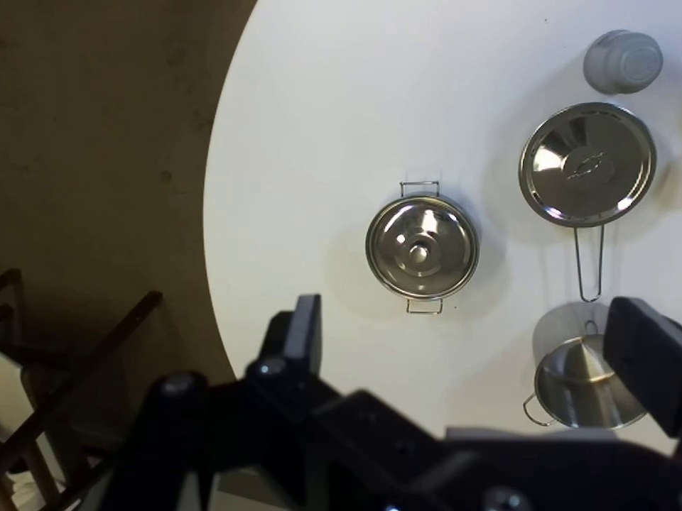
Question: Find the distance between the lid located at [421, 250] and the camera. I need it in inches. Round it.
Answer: 18

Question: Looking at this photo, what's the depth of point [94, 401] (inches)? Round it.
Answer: 78

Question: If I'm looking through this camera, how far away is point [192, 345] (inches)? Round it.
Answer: 69

